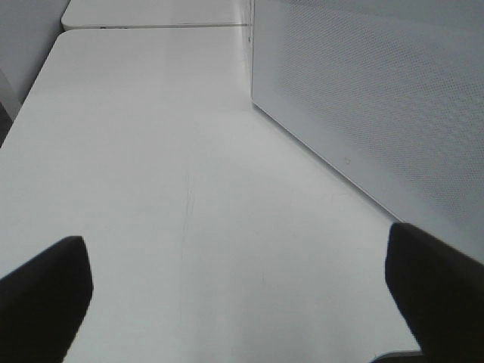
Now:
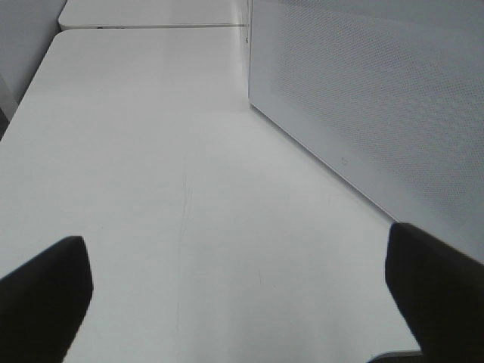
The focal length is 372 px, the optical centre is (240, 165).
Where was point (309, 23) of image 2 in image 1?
[312, 23]
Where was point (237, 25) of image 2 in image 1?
[240, 24]
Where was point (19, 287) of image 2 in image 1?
on the gripper
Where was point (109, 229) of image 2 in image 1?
[112, 228]
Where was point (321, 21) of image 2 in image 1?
[325, 20]
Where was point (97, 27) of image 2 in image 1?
[100, 27]
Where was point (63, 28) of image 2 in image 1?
[66, 28]
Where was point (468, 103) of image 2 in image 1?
[472, 102]
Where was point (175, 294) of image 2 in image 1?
[178, 293]
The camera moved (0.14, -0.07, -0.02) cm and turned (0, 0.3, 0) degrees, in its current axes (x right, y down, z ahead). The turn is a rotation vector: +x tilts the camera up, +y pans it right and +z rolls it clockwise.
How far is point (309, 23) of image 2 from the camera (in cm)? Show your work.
Match in image 1: (312, 23)
Lens distortion: small
Without the rotation = (312, 23) rotated by (0, -0.3, 0) degrees = (310, 23)
Parallax in x = 310 − 309 = 1 px, too small to triangulate
Depth ≈ 38.6 cm
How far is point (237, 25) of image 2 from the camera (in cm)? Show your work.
Match in image 1: (240, 24)
Lens distortion: small
Without the rotation = (240, 24) rotated by (0, -0.3, 0) degrees = (238, 24)
Parallax in x = 238 − 237 = 1 px, too small to triangulate
Depth ≈ 71.9 cm
